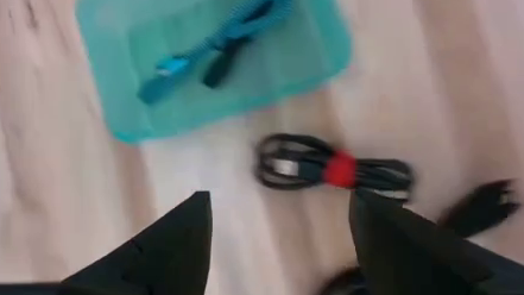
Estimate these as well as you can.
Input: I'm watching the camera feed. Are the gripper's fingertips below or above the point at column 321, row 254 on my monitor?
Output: above
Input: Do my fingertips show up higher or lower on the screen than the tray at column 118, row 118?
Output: lower
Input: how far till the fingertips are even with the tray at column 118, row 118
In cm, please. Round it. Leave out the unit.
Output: 24
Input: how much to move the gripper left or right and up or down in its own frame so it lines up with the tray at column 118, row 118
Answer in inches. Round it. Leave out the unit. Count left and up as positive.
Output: (5, -2)
